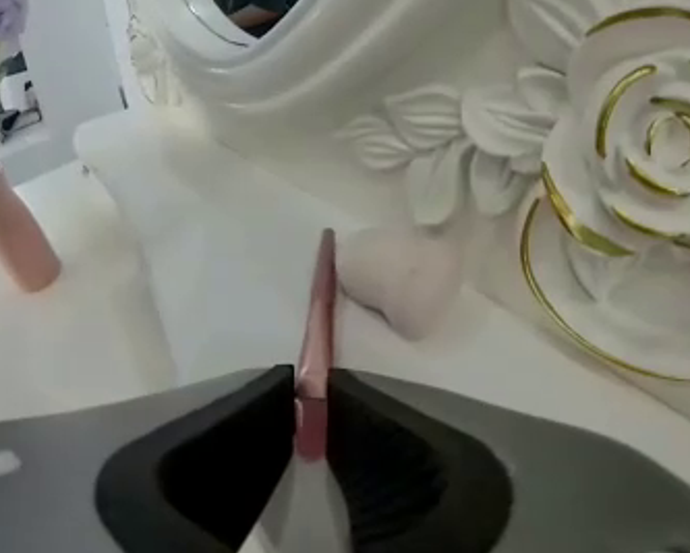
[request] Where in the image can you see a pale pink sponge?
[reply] 409,282
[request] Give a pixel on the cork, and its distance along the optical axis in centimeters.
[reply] I don't see any cork in this image.
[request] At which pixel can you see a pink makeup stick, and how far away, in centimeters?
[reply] 315,299, 14 centimeters
